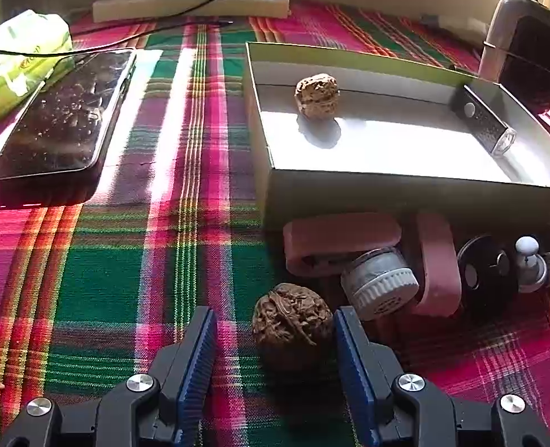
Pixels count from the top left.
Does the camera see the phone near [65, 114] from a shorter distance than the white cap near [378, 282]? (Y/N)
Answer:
N
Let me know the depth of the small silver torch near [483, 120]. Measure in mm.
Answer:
241
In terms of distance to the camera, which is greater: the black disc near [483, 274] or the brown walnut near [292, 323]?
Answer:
black disc
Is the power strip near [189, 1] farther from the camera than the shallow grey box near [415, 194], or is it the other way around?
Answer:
power strip
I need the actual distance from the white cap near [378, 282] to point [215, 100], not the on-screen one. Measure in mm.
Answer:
172
